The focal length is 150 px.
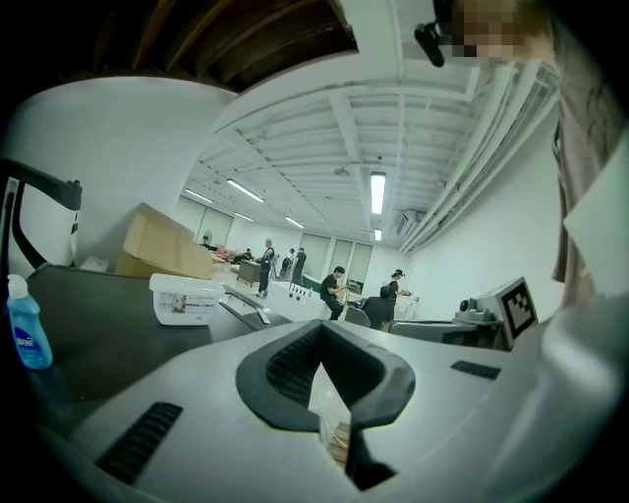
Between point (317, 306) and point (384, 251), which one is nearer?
point (317, 306)

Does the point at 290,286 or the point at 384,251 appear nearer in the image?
the point at 290,286

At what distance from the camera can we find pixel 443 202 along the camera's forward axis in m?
1.792

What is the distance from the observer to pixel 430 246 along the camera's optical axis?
3028 millimetres

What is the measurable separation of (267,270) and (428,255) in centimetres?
401.0

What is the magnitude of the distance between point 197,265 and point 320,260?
4078 millimetres

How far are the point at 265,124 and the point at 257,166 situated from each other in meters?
0.922

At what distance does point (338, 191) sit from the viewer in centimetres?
299.5

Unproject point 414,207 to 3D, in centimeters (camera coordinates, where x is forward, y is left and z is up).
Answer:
(263.5, -196.4, 84.4)

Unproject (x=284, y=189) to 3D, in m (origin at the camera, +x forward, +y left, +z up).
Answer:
(3.236, 0.753, 1.393)

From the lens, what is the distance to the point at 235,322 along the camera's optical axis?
0.346 m

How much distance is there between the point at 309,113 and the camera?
4.341 ft

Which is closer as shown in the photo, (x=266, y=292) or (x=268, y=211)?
(x=266, y=292)

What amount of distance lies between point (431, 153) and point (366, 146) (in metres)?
0.819

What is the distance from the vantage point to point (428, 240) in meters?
3.155

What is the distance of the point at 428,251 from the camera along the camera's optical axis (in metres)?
3.179

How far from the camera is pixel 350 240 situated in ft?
15.461

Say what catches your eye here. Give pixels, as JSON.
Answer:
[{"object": "lid", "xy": [182, 283]}]
